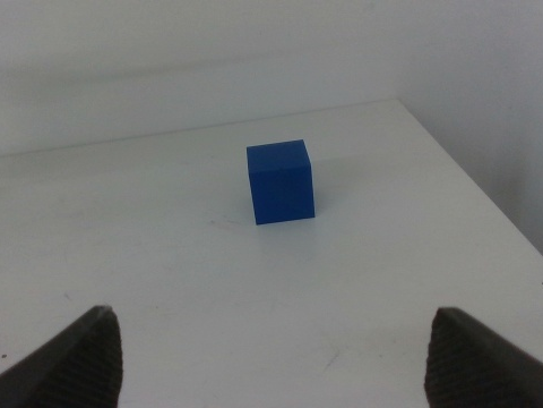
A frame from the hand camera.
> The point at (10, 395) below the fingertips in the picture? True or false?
true
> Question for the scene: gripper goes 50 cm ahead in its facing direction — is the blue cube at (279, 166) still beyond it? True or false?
false
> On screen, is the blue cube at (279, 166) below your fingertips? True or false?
false
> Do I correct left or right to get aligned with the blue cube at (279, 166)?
right
